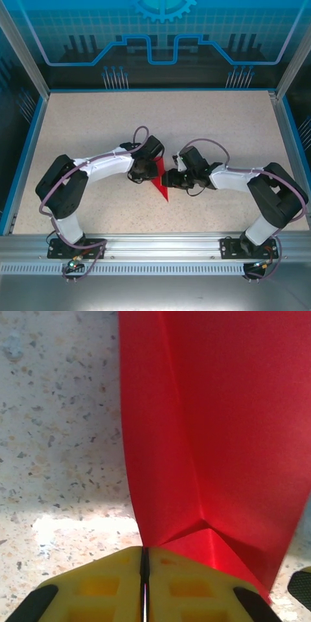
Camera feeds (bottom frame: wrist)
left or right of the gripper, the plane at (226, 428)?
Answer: right
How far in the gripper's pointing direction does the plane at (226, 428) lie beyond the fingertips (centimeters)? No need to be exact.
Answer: 3
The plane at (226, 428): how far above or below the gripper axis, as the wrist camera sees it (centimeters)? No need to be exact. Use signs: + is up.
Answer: 4
